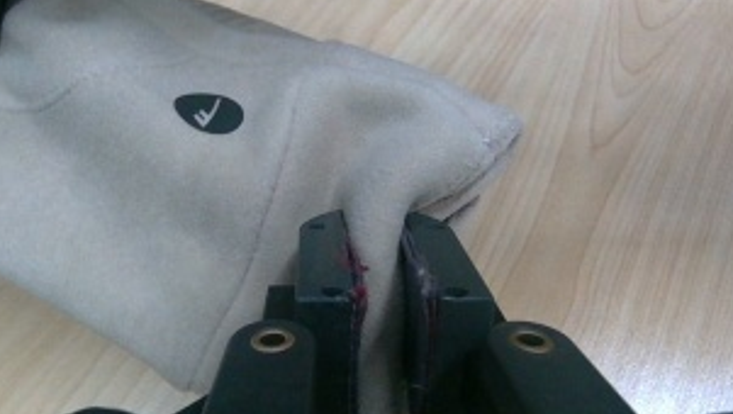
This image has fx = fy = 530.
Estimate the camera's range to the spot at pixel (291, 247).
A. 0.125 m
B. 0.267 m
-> A
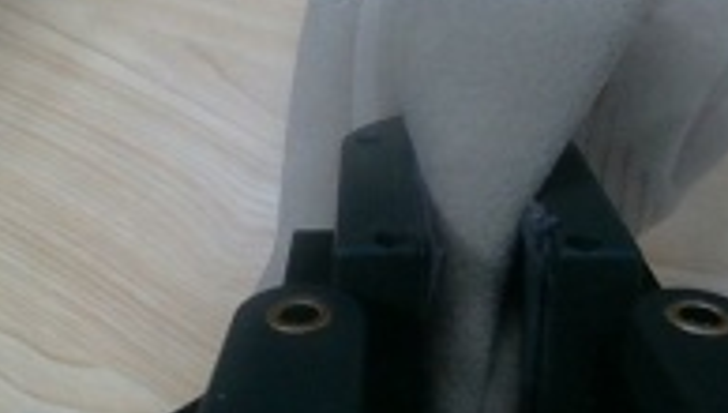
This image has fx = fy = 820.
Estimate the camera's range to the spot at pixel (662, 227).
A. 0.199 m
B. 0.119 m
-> A
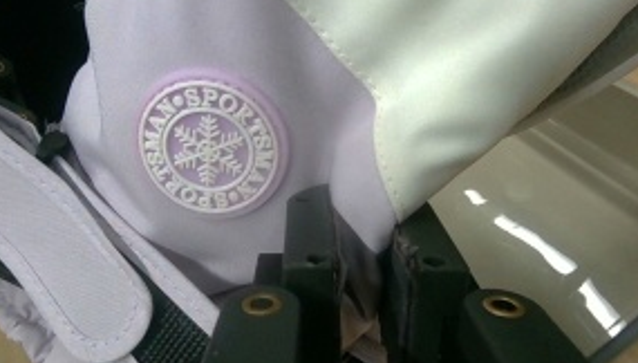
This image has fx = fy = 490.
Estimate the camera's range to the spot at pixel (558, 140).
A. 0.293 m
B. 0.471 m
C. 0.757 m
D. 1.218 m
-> A
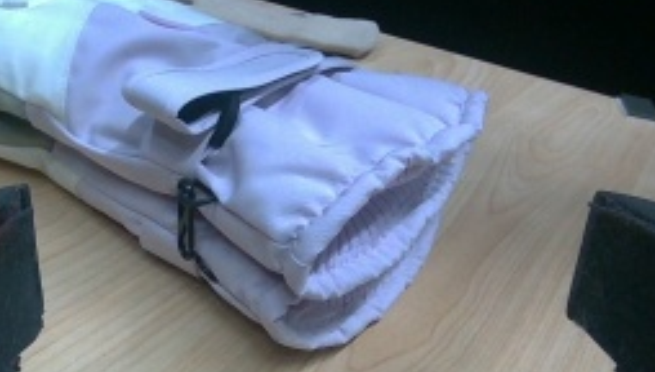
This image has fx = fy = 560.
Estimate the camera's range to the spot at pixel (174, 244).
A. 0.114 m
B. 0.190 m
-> B
